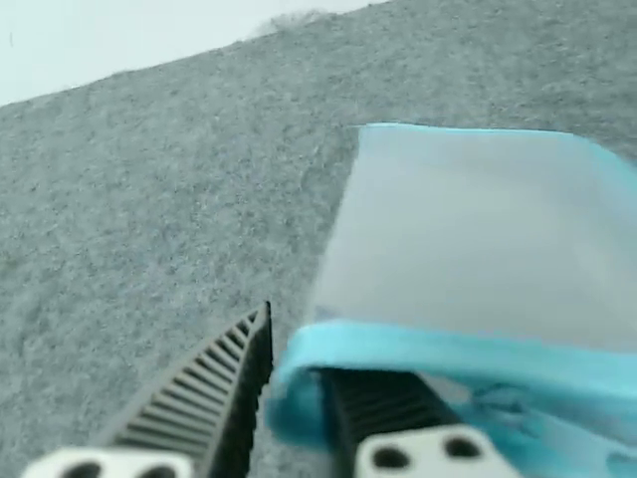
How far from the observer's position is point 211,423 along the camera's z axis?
0.263 feet

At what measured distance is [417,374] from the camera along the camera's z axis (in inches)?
3.65

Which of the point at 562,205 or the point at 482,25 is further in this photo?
the point at 482,25

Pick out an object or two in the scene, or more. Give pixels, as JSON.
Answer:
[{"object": "pouch", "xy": [478, 229]}]

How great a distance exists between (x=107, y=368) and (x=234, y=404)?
16.8 centimetres

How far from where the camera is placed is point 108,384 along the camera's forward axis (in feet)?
0.722

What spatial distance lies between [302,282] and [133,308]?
0.093 meters

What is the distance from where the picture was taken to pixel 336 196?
27.1cm

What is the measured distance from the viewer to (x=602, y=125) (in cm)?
27.1

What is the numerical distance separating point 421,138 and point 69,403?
0.233 m

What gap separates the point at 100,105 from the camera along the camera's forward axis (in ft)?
1.229

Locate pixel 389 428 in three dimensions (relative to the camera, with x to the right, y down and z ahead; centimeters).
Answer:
(1.3, 3.3, 7.9)

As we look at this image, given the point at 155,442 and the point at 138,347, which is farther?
the point at 138,347

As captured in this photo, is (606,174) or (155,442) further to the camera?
(606,174)

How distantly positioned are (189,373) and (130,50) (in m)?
0.378

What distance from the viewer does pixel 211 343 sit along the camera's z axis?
10.3 centimetres

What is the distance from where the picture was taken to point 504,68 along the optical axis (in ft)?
1.050

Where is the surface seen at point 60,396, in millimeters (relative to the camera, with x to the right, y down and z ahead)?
(-126, 77, 220)
